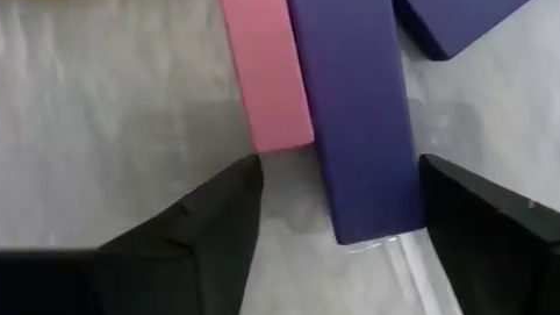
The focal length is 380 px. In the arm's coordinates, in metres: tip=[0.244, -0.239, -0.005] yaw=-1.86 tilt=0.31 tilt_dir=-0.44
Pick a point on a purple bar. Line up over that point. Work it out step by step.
Purple bar: at (346, 76)
Where the gripper would land: (334, 174)
Error right in the image: about 0.000 m
Error up in the image: about 0.028 m
Image right, in the arm's axes = (cos(yaw), sin(yaw)) = (cos(-1.86), sin(-1.86)) = (-0.285, -0.958)
Image up, in the arm's axes = (-sin(yaw), cos(yaw)) = (0.958, -0.285)
Move = error right * image right + error up * image up = 0.000 * (-0.285, -0.958) + 0.028 * (0.958, -0.285) = (0.027, -0.008) m
Goal = tip + move = (0.244, -0.239) + (0.027, -0.008) = (0.271, -0.247) m
Distance to move = sqrt(0.027^2 + (-0.008)^2) = 0.028 m
Already lined up (within 0.02 m)? 0.028 >= 0.02, so no
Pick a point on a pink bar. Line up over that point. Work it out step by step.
Pink bar: at (258, 29)
Where the gripper would land: (334, 174)
Error right in the image: about -0.021 m
Error up in the image: about 0.038 m
Image right, in the arm's axes = (cos(yaw), sin(yaw)) = (cos(-1.86), sin(-1.86)) = (-0.285, -0.958)
Image up, in the arm's axes = (-sin(yaw), cos(yaw)) = (0.958, -0.285)
Move = error right * image right + error up * image up = -0.021 * (-0.285, -0.958) + 0.038 * (0.958, -0.285) = (0.042, 0.009) m
Goal = tip + move = (0.244, -0.239) + (0.042, 0.009) = (0.286, -0.230) m
Distance to move = sqrt(0.042^2 + 0.009^2) = 0.043 m
Already lined up (within 0.02 m)? 0.043 >= 0.02, so no
